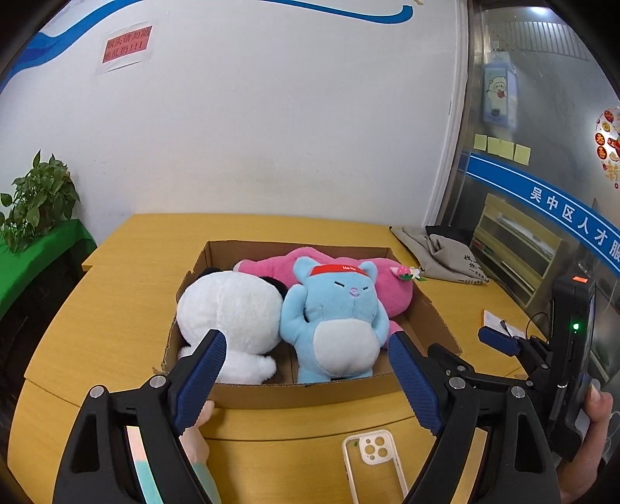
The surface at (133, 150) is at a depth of 651 mm.
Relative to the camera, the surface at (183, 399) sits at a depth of 64 mm.
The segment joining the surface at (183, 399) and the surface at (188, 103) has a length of 907 mm.
